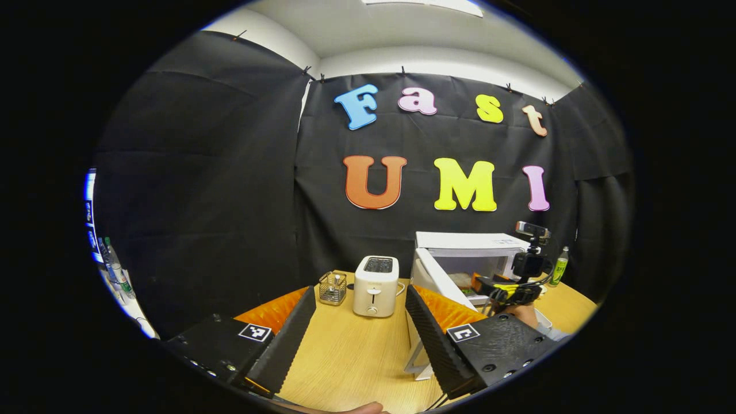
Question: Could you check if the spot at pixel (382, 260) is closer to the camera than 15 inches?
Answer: No.

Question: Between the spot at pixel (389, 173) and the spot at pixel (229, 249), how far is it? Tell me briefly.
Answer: About 31.0 inches, straight-line.

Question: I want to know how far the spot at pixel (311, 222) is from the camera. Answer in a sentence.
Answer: The spot at pixel (311, 222) sits about 34.5 inches away.

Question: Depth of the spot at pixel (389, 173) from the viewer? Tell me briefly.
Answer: Around 33.1 inches.

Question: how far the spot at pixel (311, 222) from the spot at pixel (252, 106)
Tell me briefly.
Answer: Around 27.7 inches, point to point.

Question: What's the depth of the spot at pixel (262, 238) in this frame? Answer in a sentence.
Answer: The camera is 26.9 inches from the spot at pixel (262, 238).

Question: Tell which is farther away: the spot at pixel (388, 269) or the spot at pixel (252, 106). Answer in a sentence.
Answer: The spot at pixel (252, 106) is more distant.

